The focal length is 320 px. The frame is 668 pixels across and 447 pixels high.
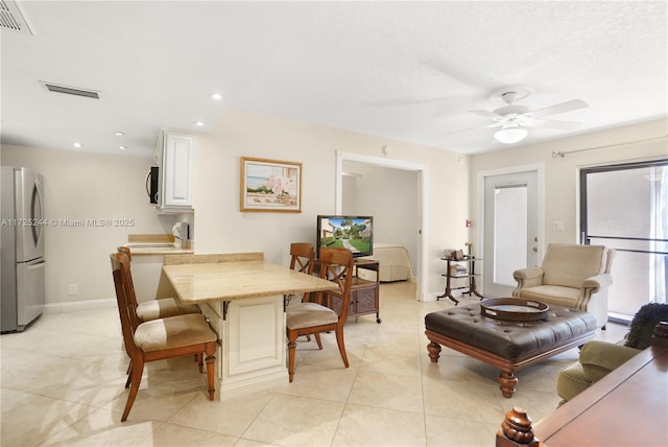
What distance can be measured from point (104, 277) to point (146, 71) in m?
3.66

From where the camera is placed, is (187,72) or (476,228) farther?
(476,228)

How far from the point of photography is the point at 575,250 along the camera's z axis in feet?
12.6

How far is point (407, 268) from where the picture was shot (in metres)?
6.56

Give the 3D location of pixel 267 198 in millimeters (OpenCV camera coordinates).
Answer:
(-748, -277, 3602)

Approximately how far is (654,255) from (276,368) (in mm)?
4493

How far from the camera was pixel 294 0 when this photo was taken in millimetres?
1682

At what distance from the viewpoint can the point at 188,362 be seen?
2736mm

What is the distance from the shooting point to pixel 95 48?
1700 millimetres

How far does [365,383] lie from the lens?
2.37m

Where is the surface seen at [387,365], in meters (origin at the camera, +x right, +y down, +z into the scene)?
(0.45, 1.20, 2.70)

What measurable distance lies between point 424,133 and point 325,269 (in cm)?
256

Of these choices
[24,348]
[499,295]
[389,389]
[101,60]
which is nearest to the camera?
[101,60]

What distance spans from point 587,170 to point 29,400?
615 centimetres

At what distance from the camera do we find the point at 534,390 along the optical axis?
2.31m

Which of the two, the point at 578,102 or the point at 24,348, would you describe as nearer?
the point at 578,102

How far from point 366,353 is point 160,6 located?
2.85m

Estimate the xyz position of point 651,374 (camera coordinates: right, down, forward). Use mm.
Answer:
(1102, 523, 1106)

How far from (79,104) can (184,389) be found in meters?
2.34

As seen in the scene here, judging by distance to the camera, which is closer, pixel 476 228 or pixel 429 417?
pixel 429 417

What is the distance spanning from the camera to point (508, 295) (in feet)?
16.7

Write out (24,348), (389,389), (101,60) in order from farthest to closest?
(24,348) > (389,389) > (101,60)

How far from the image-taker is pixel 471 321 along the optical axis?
256 centimetres
